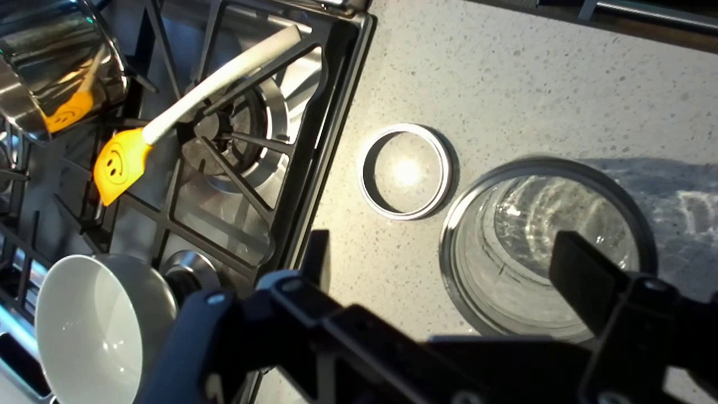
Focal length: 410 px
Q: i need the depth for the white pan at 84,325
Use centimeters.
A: 48.4 centimeters
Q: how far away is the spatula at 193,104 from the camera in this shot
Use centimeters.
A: 42.3 centimeters
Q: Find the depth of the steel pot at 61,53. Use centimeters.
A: 42.0 centimeters
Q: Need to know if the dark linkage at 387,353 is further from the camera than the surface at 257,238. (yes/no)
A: no
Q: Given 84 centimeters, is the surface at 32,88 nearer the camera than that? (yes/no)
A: yes
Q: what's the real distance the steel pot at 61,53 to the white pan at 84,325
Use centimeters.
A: 30.4 centimeters
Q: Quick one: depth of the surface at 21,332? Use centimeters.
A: 59.1 centimeters
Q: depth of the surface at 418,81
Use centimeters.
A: 37.1 centimeters
